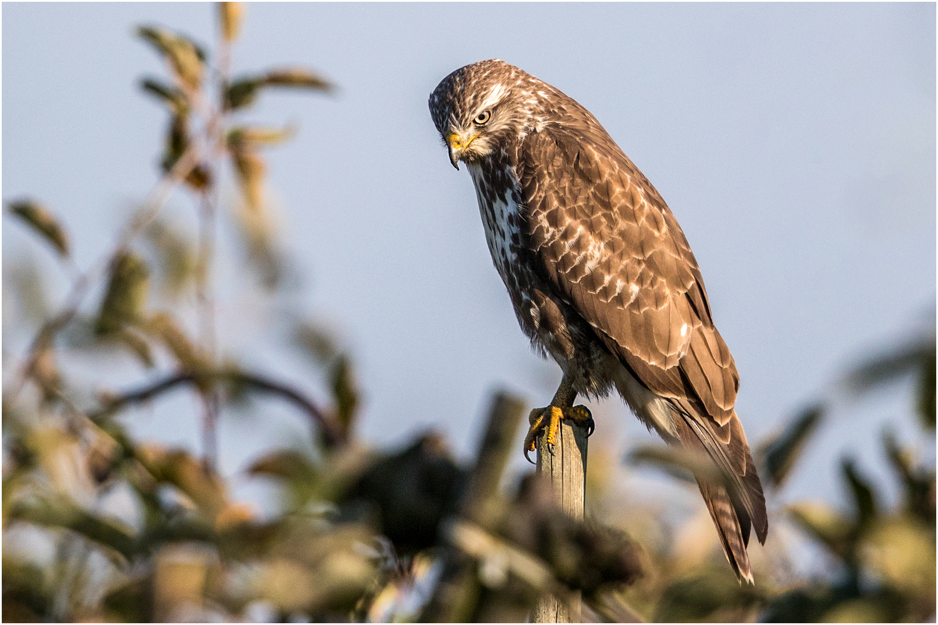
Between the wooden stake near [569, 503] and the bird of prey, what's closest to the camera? the wooden stake
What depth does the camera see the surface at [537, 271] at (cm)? 117.8cm
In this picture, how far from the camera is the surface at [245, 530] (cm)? 55.1cm
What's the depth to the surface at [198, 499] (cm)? 56.2cm
